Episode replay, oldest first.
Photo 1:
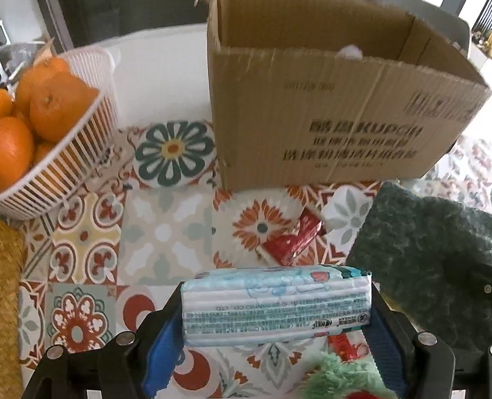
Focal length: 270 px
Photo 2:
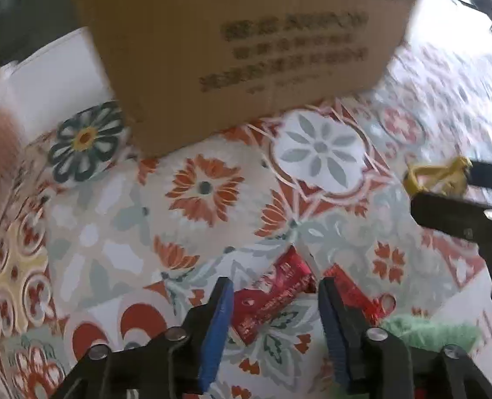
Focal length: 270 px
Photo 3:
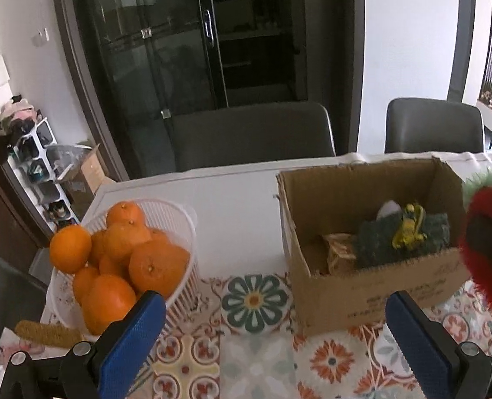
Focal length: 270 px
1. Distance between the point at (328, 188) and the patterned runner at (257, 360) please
23.6 cm
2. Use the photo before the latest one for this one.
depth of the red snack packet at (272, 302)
13.3 cm
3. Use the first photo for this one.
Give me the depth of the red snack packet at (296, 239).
21.9 cm
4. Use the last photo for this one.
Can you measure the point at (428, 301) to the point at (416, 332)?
27.1 cm
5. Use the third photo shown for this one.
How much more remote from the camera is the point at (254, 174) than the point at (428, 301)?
31.5 cm
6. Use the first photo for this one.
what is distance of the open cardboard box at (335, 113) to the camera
17.1 cm
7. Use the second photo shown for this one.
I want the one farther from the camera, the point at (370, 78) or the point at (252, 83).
the point at (370, 78)
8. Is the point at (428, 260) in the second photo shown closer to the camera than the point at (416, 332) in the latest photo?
no
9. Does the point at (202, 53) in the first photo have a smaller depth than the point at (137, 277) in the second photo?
no
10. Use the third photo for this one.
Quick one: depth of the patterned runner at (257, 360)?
28.6 cm
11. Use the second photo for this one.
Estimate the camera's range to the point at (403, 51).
28.2 cm
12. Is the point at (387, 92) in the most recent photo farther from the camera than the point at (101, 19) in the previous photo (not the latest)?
yes
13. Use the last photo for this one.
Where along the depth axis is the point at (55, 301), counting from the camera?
30.9 cm
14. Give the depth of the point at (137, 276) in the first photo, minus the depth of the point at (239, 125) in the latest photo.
-36.8 cm
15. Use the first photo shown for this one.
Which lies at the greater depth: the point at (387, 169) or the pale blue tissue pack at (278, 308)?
the point at (387, 169)
